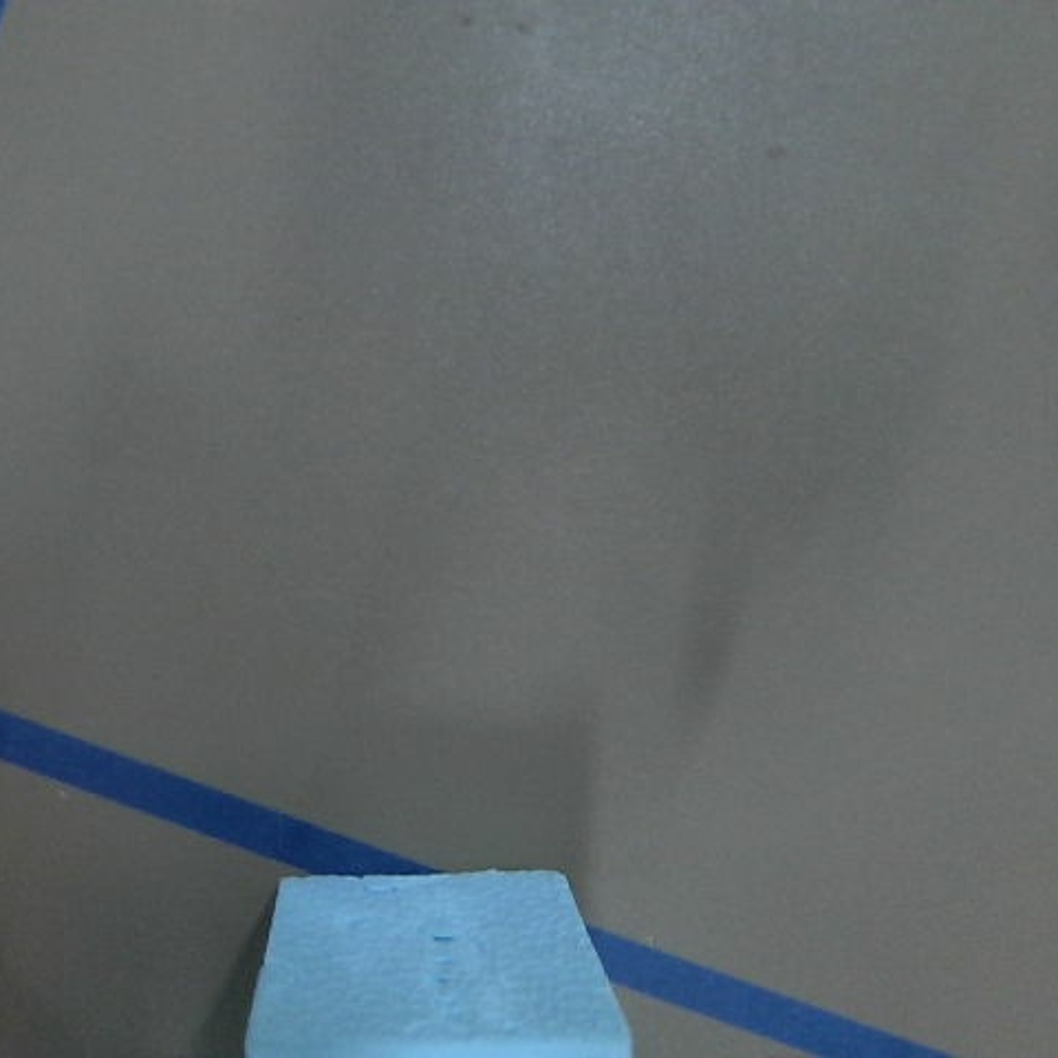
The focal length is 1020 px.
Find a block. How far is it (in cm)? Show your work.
Position in the image: (417, 964)
Opposite edges: (263, 964), (598, 964)
Span in the image = 598 - 263 = 335 px
Actual span ≈ 5.6 cm
Distance from the camera = focal length * actual span / span in the image = 1020 * 5.6 / 335 = 17.1 cm
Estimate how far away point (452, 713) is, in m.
0.208
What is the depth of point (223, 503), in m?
0.205
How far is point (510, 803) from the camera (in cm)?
21.0
